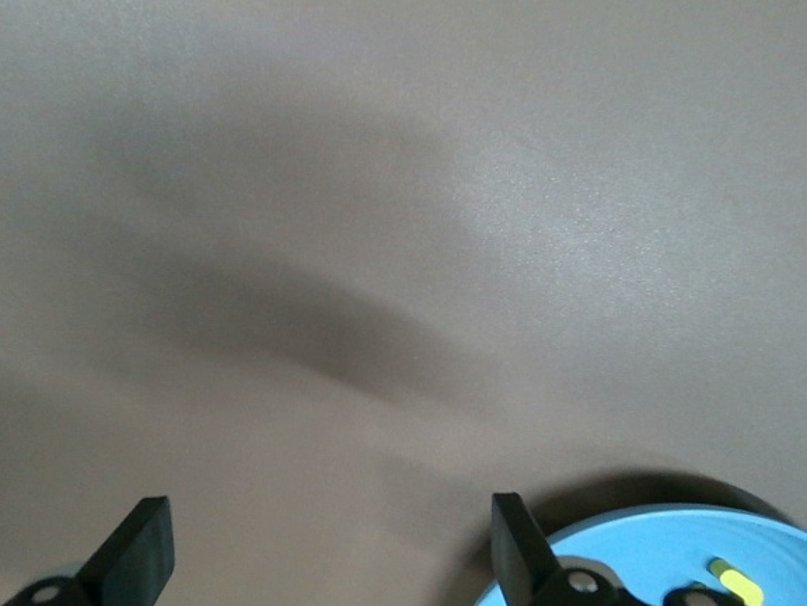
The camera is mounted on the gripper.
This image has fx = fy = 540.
Forward gap along the tool axis between gripper tips and the blue plate @ [647, 582] in cm? A rough figure will do. Number only. 7
Must the jaws be moved left so they line up with the blue plate @ [647, 582]? No.
How far above or below the gripper's pointing line does the blue plate @ [647, 582] sit in the in-hand camera in cm? A rough figure will do. Number only. Positive means up. -7
